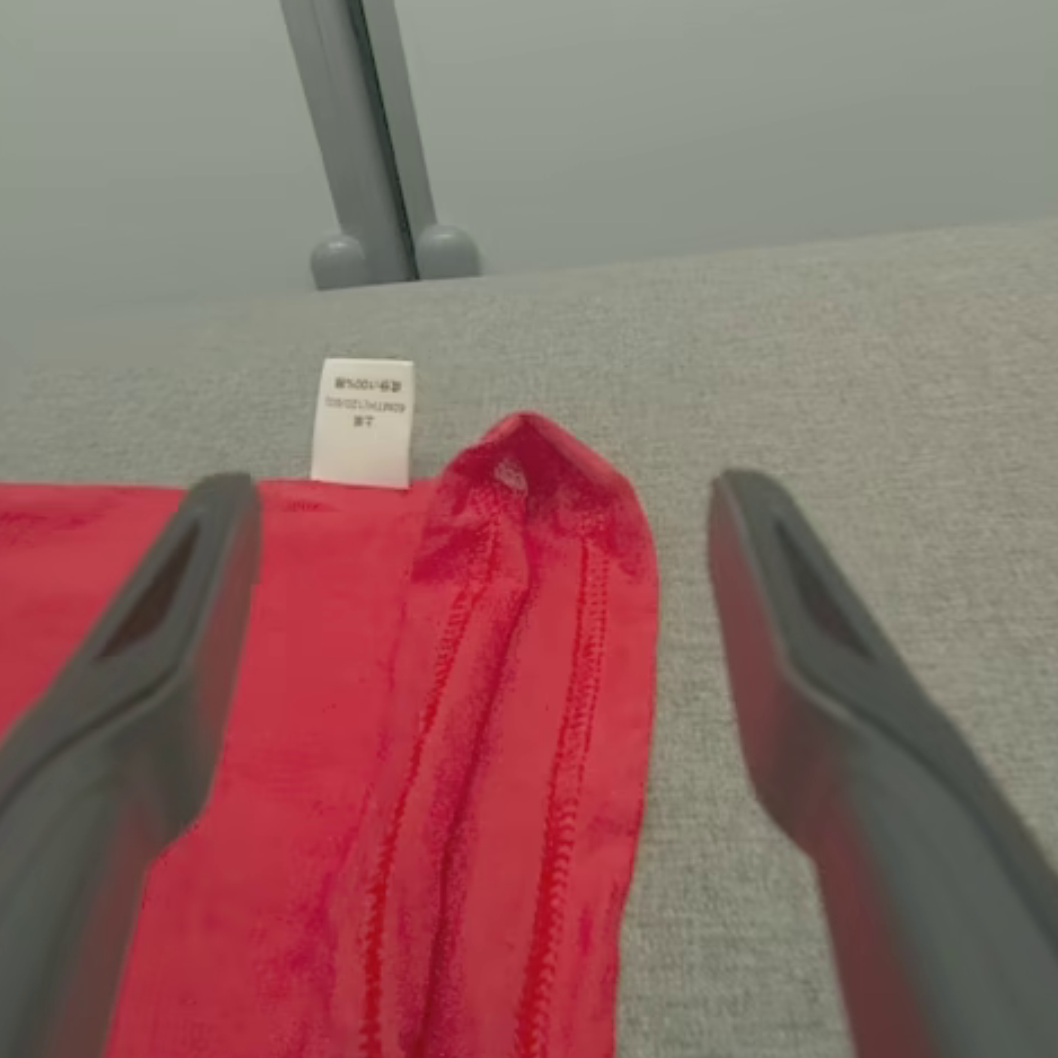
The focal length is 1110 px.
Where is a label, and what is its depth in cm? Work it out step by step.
Location: (371, 384)
Endpoints: (359, 483), (368, 359)
Size in pixels = √((368 − 359)² + (483 − 359)²) = 124 px
Actual size ≈ 3.1 cm
Depth = focal length × actual size / size in pixels = 1110 × 3.1 / 124 = 27.8 cm
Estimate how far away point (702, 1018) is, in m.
0.166
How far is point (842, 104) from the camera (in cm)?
64.8
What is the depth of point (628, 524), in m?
0.245
